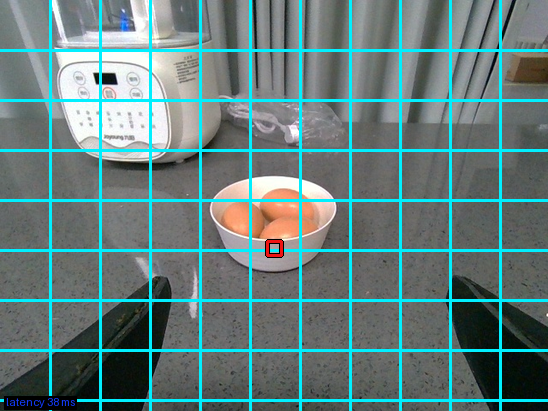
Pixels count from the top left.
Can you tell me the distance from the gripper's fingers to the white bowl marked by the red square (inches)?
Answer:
7.2 inches
